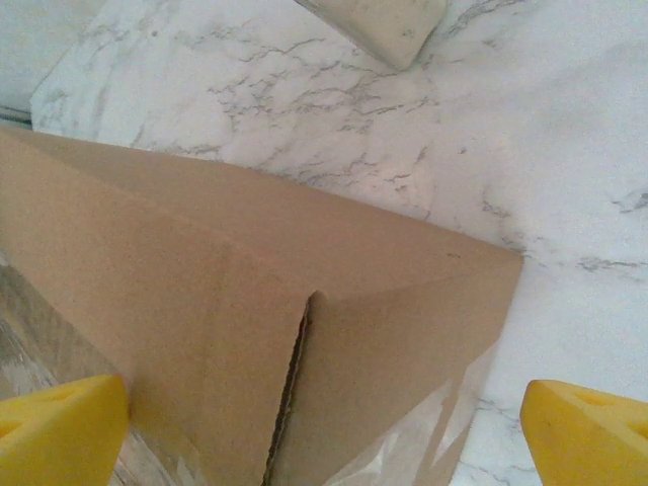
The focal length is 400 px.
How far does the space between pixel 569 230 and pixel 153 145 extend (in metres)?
0.361

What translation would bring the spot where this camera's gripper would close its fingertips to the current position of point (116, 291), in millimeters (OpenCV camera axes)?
(-52, -25, 6)

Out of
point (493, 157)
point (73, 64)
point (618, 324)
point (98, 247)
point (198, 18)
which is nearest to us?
point (98, 247)

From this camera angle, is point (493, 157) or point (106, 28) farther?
point (106, 28)

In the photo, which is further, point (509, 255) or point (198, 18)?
point (198, 18)

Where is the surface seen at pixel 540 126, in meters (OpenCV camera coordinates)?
(0.104, -0.058, 0.189)

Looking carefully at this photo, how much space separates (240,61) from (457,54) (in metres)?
0.177

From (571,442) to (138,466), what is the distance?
9.6 cm

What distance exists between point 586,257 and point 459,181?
7.0 centimetres

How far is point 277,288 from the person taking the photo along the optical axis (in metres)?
0.066

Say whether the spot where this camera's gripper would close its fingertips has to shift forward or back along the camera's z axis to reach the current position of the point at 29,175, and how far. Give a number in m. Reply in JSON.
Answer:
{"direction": "forward", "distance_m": 0.039}

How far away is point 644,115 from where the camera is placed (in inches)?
6.54

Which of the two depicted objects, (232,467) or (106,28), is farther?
(106,28)

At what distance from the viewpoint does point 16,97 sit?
0.589 m

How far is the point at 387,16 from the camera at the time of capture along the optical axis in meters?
0.187

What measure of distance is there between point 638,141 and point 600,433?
0.497ft

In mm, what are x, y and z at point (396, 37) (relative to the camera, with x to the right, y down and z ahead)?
(37, -106, 202)

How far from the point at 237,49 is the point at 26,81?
431mm

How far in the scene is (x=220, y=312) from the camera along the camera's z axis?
0.245 feet

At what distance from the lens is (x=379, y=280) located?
0.082 m

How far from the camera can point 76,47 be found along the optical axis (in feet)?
1.625

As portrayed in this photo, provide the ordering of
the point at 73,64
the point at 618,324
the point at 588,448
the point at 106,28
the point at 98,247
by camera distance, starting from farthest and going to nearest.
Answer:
the point at 73,64 > the point at 106,28 > the point at 618,324 > the point at 98,247 > the point at 588,448

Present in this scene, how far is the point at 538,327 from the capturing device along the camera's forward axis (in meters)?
0.190

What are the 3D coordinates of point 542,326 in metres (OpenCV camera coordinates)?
(0.104, 0.038, 0.189)

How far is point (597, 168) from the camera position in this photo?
17.6cm

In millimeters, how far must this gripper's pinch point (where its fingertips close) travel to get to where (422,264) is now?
45

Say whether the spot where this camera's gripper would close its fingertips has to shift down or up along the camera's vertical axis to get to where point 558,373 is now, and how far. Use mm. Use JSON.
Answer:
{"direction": "down", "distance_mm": 23}
